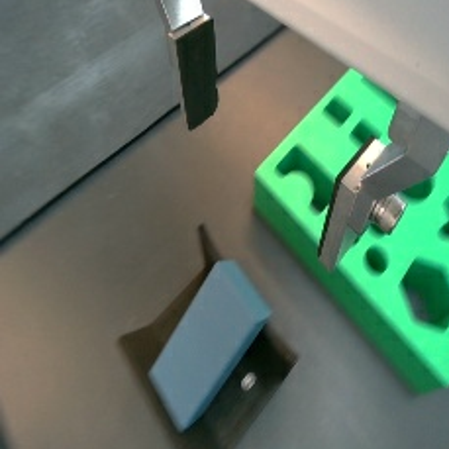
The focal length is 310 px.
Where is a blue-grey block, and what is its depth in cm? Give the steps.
Location: (226, 316)
Edge pixels: (176, 327), (236, 364)
Size in pixels = √((236 − 176)² + (364 − 327)²) = 70 px
Physical size ≈ 5.6 cm
Depth = focal length × physical size ÷ size in pixels = 310 × 5.6 ÷ 70 = 24.8 cm
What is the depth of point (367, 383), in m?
0.300
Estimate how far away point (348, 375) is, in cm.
30.2
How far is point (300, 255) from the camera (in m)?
0.338
